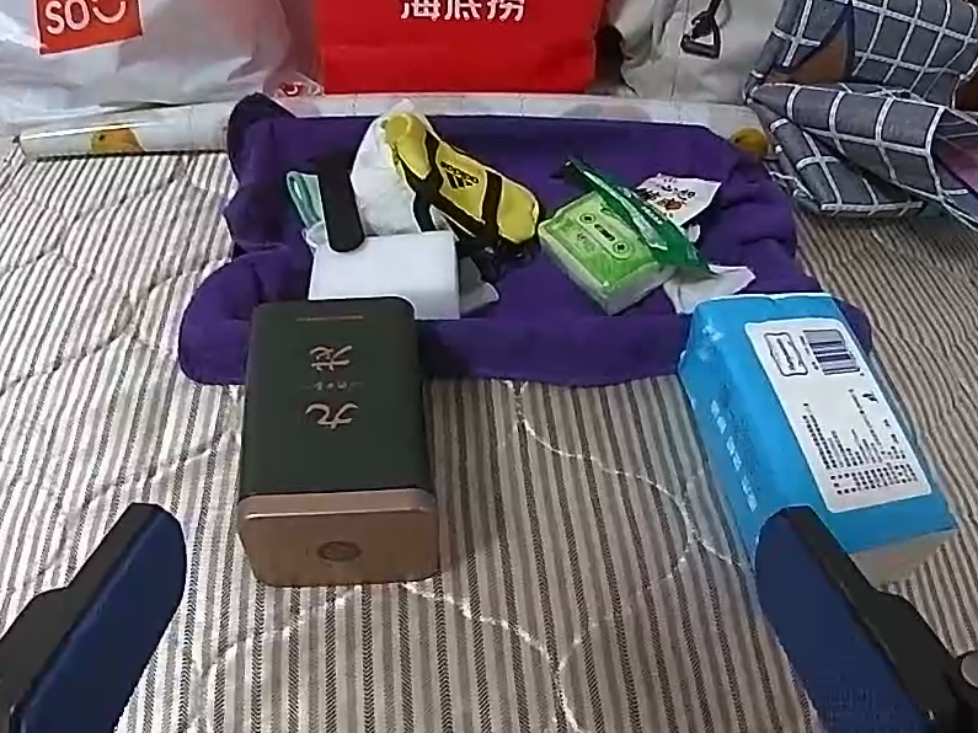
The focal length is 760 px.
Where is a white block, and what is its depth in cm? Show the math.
Location: (386, 269)
Edge pixels: (309, 284), (455, 274)
Apparent span = sqrt((455 - 309)^2 + (284 - 274)^2) = 146 px
Real span ≈ 8.0 cm
Distance = focal length * real span / apparent span = 760 * 8.0 / 146 = 41.6 cm
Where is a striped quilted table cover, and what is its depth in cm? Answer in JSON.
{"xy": [485, 681], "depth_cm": 29.3}
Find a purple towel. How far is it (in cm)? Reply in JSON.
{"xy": [559, 337], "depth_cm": 39.3}
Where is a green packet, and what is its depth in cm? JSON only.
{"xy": [608, 245], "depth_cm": 44.0}
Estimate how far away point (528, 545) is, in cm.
34.1
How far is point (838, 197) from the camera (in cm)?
49.8
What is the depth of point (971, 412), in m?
0.411
